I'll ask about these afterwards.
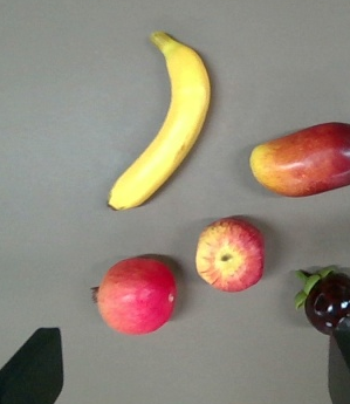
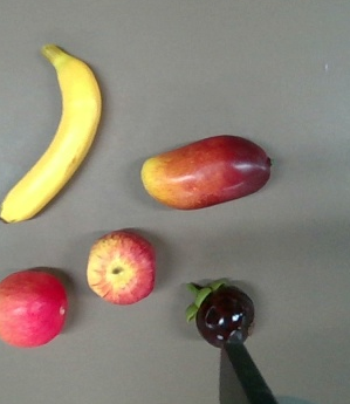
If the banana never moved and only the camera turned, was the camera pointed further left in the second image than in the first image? No
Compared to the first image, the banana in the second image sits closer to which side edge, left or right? Left
